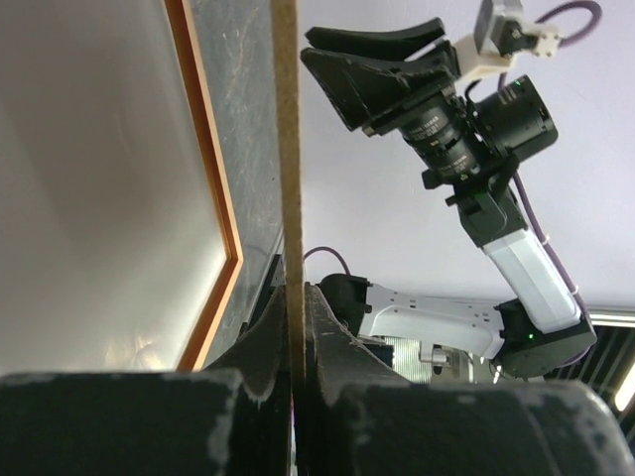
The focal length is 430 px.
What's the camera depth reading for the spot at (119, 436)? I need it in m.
0.030 m
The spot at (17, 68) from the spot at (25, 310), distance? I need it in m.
0.114 m
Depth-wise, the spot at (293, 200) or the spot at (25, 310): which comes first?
the spot at (293, 200)
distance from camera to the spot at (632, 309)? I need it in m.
0.935 m
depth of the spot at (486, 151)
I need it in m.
0.434 m
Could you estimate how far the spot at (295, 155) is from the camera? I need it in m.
0.072 m
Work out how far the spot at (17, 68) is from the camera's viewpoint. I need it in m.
0.194 m
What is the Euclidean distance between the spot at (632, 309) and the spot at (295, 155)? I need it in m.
1.113 m
